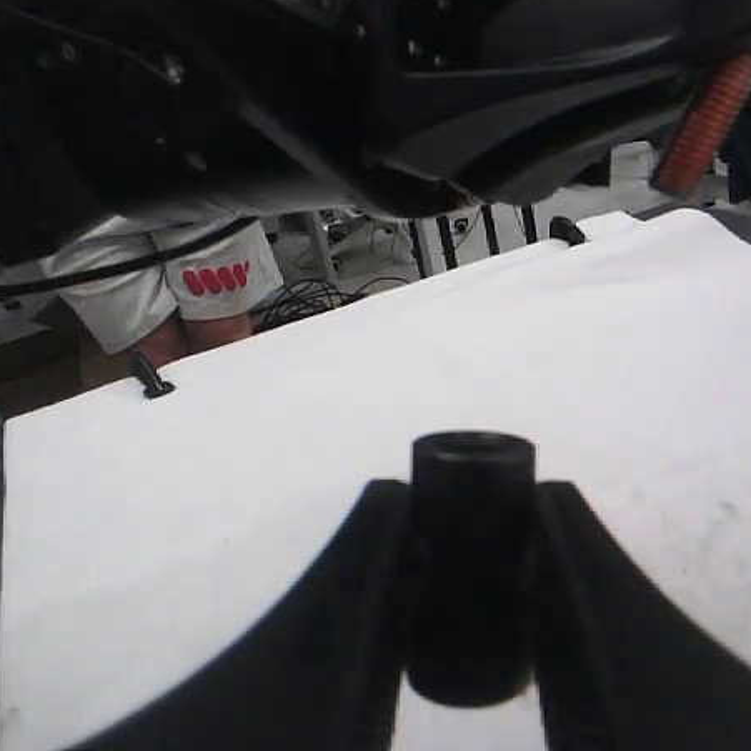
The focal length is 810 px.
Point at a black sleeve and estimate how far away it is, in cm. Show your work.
Location: (473, 578)
Opposite edges: (468, 708), (474, 432)
Apparent span = sqrt((474 - 468)^2 + (708 - 432)^2) = 276 px
Physical span ≈ 3.5 cm
Depth = focal length * physical span / apparent span = 810 * 3.5 / 276 = 10.3 cm
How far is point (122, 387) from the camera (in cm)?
67.7
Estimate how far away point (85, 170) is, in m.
0.211
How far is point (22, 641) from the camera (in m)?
0.406
